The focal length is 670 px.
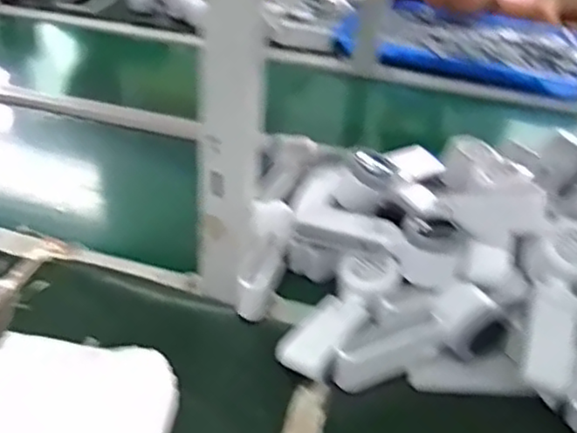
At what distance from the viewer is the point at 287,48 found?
4.031ft

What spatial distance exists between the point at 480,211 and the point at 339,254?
0.141 metres

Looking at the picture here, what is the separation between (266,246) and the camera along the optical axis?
679mm

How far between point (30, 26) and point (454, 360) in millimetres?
1243

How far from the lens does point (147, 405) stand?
1.688ft

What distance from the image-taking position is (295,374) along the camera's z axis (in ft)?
1.898

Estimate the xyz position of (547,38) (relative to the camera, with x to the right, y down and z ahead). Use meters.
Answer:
(0.509, -0.350, 1.350)

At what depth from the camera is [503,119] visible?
125.0 cm

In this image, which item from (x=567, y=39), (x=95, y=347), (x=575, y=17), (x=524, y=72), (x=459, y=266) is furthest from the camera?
(x=575, y=17)

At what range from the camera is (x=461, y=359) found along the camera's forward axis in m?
0.610

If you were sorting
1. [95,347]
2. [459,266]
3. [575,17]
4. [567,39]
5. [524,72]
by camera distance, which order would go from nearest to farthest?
[95,347], [459,266], [524,72], [567,39], [575,17]

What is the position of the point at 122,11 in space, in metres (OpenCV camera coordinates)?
(-0.355, -0.438, 1.417)

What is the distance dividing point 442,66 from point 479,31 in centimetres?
18.9

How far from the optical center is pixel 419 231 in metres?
0.640

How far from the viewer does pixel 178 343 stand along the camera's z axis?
0.588m

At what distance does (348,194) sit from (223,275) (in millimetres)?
166

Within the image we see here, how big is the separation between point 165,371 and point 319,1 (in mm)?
930

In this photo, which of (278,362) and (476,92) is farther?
(476,92)

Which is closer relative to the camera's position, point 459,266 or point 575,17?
point 459,266

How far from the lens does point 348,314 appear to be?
2.037 ft

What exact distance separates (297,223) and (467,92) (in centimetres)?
62.3

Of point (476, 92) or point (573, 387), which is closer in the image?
point (573, 387)

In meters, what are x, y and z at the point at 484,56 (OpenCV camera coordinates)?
(0.349, -0.286, 1.220)
